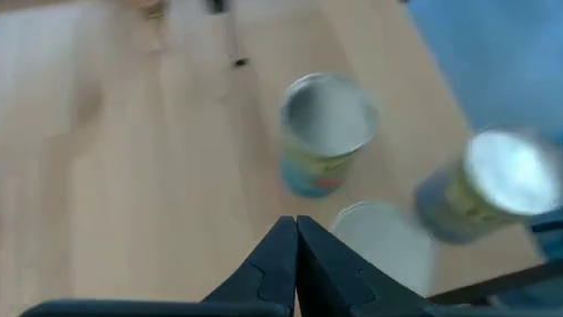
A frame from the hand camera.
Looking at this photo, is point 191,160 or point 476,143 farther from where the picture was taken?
point 191,160
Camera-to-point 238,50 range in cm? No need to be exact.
59
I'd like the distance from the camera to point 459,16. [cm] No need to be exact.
172
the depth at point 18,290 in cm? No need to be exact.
43
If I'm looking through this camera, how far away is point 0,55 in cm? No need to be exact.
57
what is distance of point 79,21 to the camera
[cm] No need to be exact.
61
